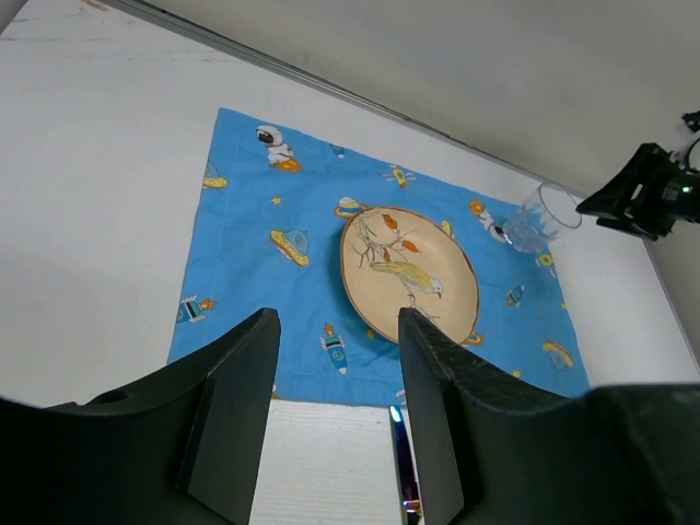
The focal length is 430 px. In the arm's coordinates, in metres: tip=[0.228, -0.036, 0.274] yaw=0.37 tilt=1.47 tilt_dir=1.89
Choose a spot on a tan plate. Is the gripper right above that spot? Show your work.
Tan plate: at (399, 261)
Where the gripper would land: (213, 445)
Offset right in the image ≈ 0.192 m
Offset up in the image ≈ 0.230 m
Image right, in the arm's axes = (cos(yaw), sin(yaw)) = (cos(0.37), sin(0.37)) = (0.932, 0.362)
Image up, in the arm's axes = (-sin(yaw), cos(yaw)) = (-0.362, 0.932)
Move = offset right · image right + offset up · image up = 0.192 · (0.932, 0.362) + 0.230 · (-0.362, 0.932) = (0.096, 0.284) m
New position = tip + move = (0.228, -0.036) + (0.096, 0.284) = (0.324, 0.248) m
Distance to move = √(0.096² + 0.284²) = 0.300 m
Lined up (within 0.02 m)? 0.300 ≥ 0.02, so no
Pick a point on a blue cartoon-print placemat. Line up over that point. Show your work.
Blue cartoon-print placemat: at (282, 190)
Where the gripper would land: (213, 445)
Offset right in the image ≈ 0.036 m
Offset up in the image ≈ 0.294 m
Image right, in the arm's axes = (cos(yaw), sin(yaw)) = (cos(0.37), sin(0.37)) = (0.932, 0.362)
Image up, in the arm's axes = (-sin(yaw), cos(yaw)) = (-0.362, 0.932)
Move = offset right · image right + offset up · image up = 0.036 · (0.932, 0.362) + 0.294 · (-0.362, 0.932) = (-0.073, 0.287) m
New position = tip + move = (0.228, -0.036) + (-0.073, 0.287) = (0.155, 0.251) m
Distance to move = √((-0.073)² + 0.287²) = 0.296 m
Lined up before the move (within 0.02 m)? 0.296 ≥ 0.02, so no
